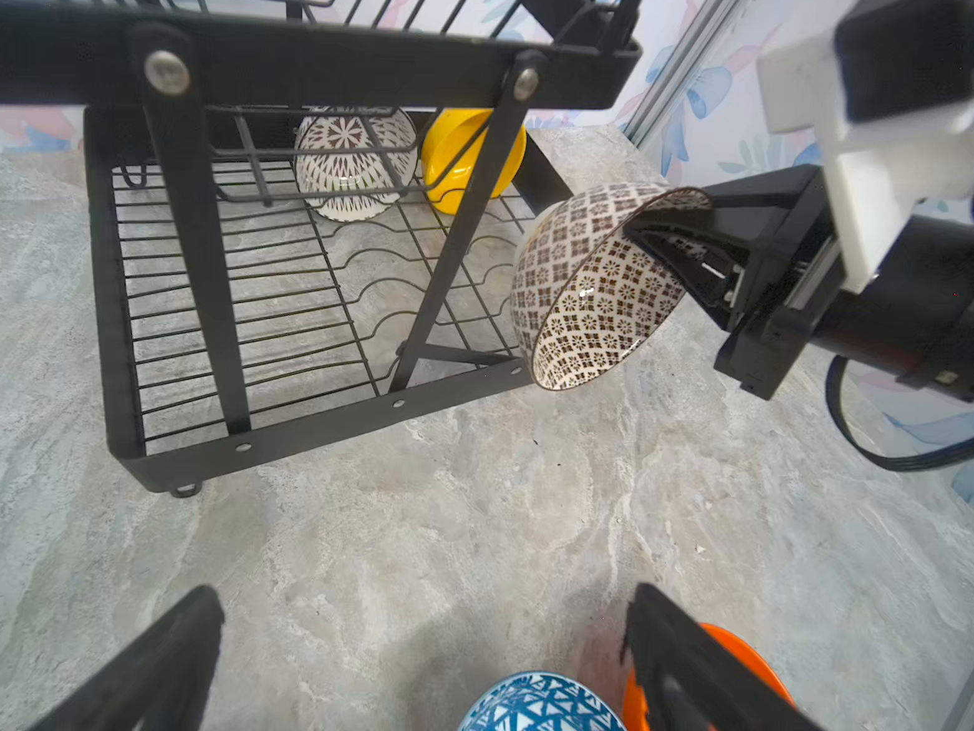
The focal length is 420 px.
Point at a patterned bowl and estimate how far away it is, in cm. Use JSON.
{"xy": [594, 295], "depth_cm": 27.7}
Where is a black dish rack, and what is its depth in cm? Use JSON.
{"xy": [287, 329], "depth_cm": 34.4}
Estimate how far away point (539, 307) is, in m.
0.211
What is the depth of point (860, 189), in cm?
13.8
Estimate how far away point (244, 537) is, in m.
0.266
